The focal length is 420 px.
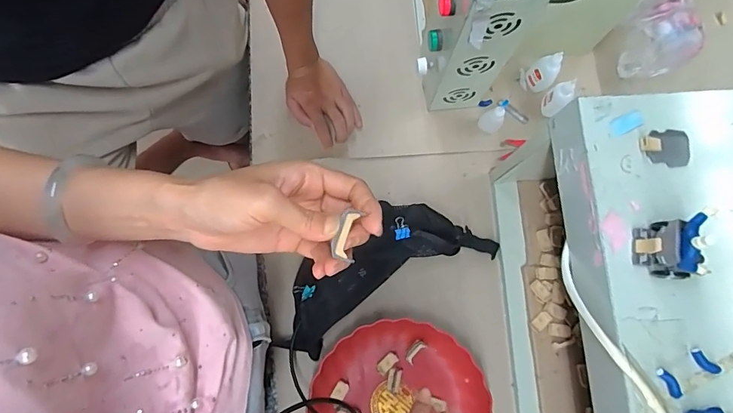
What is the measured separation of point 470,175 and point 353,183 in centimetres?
43.4

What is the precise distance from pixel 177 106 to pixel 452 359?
587mm

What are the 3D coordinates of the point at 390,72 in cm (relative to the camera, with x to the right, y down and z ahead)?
(4.2, -23.5, 73.5)

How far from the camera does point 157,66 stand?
556 millimetres

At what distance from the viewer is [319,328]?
59.6 cm

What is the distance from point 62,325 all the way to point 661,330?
1.485 ft

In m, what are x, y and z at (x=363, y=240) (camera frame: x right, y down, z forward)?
(-0.002, 0.023, 0.286)

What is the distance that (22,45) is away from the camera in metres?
0.440

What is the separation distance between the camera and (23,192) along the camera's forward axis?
0.938 ft

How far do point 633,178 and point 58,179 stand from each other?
477 mm

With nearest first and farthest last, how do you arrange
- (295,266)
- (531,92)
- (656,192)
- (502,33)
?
(656,192)
(502,33)
(295,266)
(531,92)

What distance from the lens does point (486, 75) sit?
603 millimetres

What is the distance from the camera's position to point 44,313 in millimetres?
224

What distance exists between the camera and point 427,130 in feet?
2.286

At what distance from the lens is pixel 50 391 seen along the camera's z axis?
21.3cm

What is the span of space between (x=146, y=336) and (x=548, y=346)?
544 millimetres

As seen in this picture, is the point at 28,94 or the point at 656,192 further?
the point at 28,94

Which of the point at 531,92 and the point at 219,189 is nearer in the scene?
the point at 219,189

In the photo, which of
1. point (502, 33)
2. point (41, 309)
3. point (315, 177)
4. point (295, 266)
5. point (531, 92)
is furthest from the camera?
point (531, 92)

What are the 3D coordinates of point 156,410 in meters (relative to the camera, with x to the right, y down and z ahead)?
(-0.154, 0.149, 0.308)

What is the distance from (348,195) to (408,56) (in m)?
0.518

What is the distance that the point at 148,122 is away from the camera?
657 millimetres

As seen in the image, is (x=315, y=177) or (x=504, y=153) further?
(x=504, y=153)
